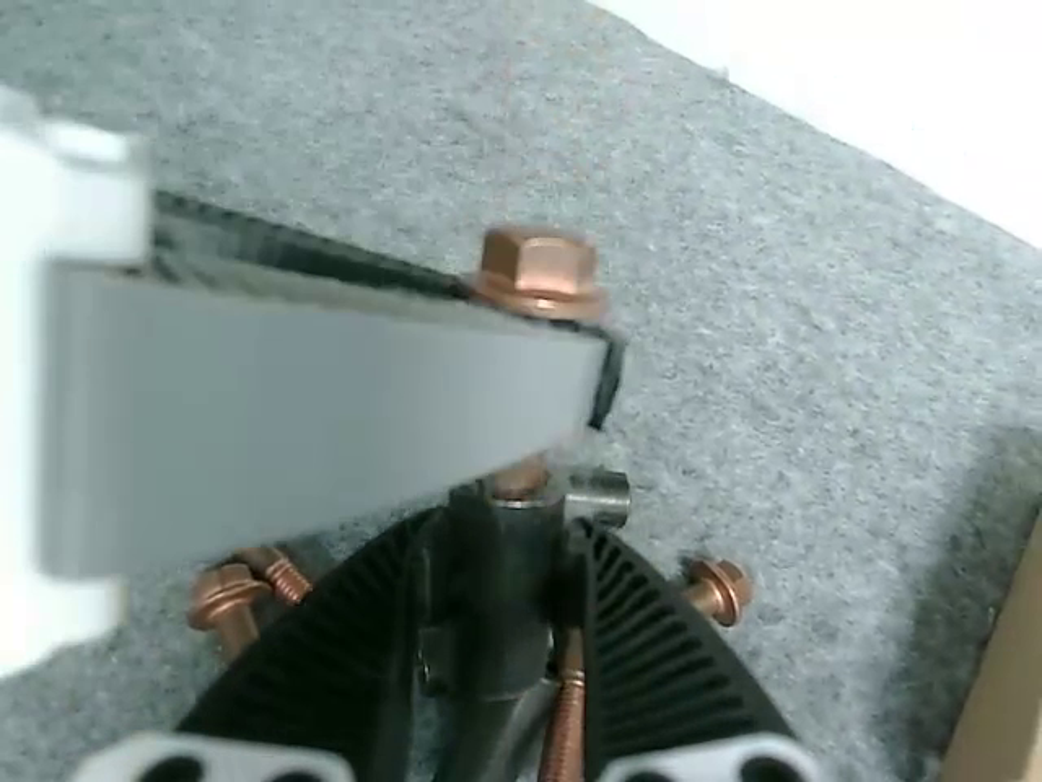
How wide does the hand have to open to take the bolt, in millimeters? Leave out the unit.
Answer:
15
What's the z-distance of the bolt from the camera, in millimeters? Leave out the unit.
Answer:
94
How far do you reckon the dark sleeve at (494,595) is from the bolt at (538,272), in millimeters? Leave out the unit.
Answer:
55
